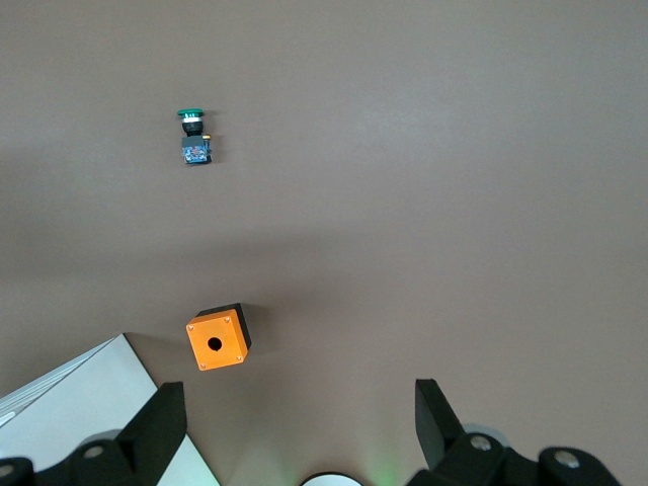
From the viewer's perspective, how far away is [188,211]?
2.047 feet

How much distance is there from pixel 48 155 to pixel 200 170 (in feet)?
0.805

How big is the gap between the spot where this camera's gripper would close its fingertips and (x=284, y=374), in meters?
0.537

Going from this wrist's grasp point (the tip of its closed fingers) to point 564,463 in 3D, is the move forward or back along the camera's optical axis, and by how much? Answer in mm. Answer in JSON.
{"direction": "back", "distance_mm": 70}

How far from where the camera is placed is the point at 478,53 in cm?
56.5

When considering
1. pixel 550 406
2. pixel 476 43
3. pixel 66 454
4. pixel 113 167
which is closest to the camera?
pixel 66 454

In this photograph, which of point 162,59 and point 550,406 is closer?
point 162,59

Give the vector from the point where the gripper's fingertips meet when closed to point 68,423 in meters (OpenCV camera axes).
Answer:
(-0.309, 0.162, 0.316)

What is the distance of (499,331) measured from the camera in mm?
645

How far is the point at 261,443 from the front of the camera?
70.0cm

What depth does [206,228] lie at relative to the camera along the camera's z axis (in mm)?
628

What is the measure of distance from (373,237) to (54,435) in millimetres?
488

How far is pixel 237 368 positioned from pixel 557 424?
56.3 centimetres

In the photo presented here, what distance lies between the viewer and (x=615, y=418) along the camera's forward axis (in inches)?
26.31

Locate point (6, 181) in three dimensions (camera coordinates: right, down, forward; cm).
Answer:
(-51.3, -10.1, 62.3)

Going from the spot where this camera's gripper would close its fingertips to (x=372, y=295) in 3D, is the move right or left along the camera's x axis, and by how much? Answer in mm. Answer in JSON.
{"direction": "right", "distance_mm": 85}

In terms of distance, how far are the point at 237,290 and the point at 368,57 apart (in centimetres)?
41.3

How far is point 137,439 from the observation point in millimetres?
114

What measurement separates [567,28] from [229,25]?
487 mm

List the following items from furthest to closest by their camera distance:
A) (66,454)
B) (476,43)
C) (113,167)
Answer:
(113,167) → (476,43) → (66,454)

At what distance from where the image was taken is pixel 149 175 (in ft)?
2.020

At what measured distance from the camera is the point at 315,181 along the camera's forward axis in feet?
1.997

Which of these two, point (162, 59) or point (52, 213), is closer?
point (162, 59)

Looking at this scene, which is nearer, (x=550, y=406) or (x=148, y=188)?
(x=148, y=188)

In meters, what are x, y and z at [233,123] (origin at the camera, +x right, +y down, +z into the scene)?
(-0.142, -0.185, 0.596)

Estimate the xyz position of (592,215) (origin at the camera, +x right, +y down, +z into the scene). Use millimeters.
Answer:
(414, -46, 604)

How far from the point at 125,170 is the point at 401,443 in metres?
0.656
